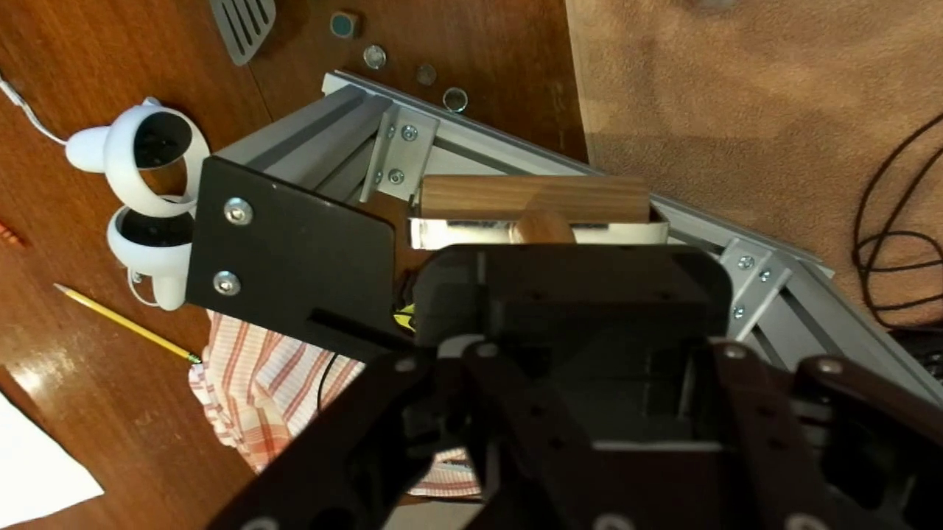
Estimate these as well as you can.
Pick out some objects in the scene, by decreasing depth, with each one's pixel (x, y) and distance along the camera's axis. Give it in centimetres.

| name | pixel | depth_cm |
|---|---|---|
| white paper | [38, 478] | 74.8 |
| striped cloth | [256, 387] | 59.4 |
| black cable | [865, 252] | 50.6 |
| small metal disc | [455, 99] | 47.4 |
| white VR controller | [149, 133] | 47.0 |
| small metal disc | [426, 74] | 46.9 |
| small metal disc | [374, 57] | 46.2 |
| aluminum frame | [365, 138] | 37.4 |
| wooden block | [578, 199] | 22.1 |

